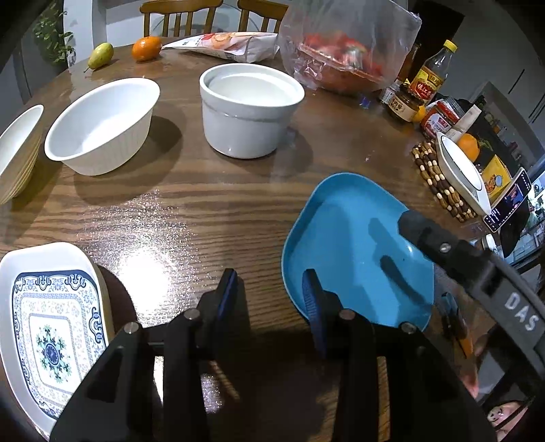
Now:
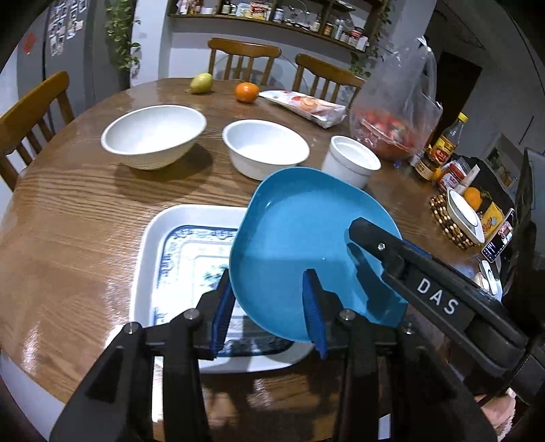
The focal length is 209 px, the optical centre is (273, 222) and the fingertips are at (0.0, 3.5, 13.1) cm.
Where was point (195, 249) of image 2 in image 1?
[28, 306]
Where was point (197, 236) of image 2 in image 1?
[28, 287]
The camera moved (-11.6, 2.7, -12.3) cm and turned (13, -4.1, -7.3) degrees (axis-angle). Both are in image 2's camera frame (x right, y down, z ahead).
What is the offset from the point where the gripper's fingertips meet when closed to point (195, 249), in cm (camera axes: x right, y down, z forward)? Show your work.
Match in image 1: (28, 306)
Lens distortion: too large to triangulate
Estimated depth ≈ 18.0 cm
Right of the camera ≈ -7.1 cm
Down from the camera ≈ 2.5 cm
Offset = (right, down, depth) - fingertips = (-7.1, 2.5, 18.0) - (0.0, 3.5, 13.1) = (-7.1, -1.0, 4.9) cm
Is that point where the fingertips would close? no
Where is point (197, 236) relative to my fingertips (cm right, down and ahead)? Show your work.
Match in image 1: (28, 287)
Lens distortion: too large to triangulate
Estimated depth ≈ 18.9 cm
Right of the camera ≈ -7.2 cm
Down from the camera ≈ 1.3 cm
Offset = (right, down, depth) - fingertips = (-7.2, 1.3, 18.9) - (0.0, 3.5, 13.1) = (-7.2, -2.2, 5.8) cm
Is that point where the fingertips would close? no
